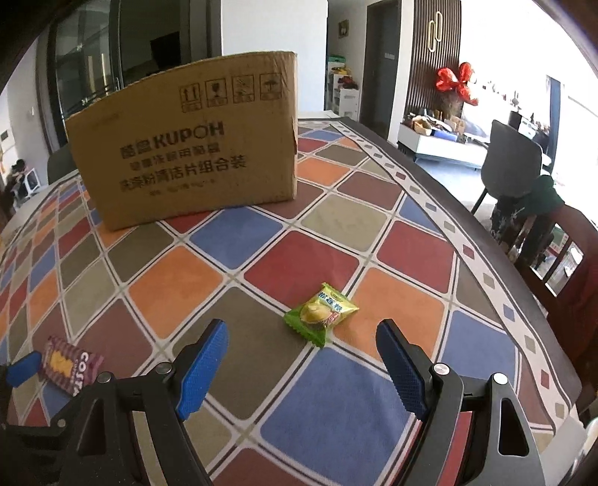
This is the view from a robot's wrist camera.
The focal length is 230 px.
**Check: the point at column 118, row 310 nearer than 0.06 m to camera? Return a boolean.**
False

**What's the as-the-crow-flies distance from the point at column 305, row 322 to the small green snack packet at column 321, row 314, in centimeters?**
Approximately 1.1 cm.

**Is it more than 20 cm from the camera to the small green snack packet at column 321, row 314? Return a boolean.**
False

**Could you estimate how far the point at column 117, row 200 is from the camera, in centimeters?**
Approximately 18.0 cm.

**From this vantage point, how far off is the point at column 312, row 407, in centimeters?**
Approximately 10.6 cm.

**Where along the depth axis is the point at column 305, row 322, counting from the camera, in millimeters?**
Approximately 130 mm.

